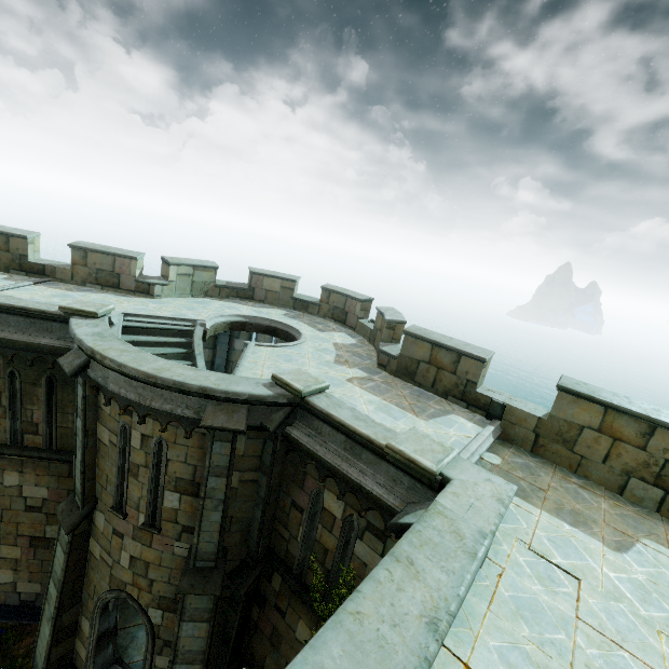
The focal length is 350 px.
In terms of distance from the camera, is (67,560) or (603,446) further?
(67,560)

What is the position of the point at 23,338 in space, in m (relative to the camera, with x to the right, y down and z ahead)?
(-8.44, 0.11, 9.33)

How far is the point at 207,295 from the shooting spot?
15.0m

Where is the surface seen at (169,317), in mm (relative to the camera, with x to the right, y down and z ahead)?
(-5274, -527, 11052)

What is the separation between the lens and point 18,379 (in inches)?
388

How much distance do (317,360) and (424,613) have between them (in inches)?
287

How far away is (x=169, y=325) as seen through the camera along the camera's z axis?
36.2 ft

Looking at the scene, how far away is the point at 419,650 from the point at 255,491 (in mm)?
6053

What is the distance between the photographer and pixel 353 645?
2.94 meters

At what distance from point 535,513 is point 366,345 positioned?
7.73 m

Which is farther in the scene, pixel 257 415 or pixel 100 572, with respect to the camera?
pixel 100 572

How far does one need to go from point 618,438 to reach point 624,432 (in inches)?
6.9

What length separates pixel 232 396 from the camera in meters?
7.09

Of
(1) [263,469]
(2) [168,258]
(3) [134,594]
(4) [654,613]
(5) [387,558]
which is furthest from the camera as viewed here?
(2) [168,258]

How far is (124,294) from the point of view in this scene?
12890 mm

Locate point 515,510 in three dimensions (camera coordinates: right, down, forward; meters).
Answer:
(3.15, 3.08, 6.04)

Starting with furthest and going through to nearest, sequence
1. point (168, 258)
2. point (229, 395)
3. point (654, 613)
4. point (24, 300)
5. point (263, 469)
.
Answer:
point (168, 258)
point (24, 300)
point (263, 469)
point (229, 395)
point (654, 613)

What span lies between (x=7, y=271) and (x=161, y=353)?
7.38m

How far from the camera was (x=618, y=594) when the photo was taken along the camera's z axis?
15.7 ft

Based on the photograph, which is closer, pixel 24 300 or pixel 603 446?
pixel 603 446

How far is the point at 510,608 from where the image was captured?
167 inches

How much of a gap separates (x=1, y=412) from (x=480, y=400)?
44.5 ft

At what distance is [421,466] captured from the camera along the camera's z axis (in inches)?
224
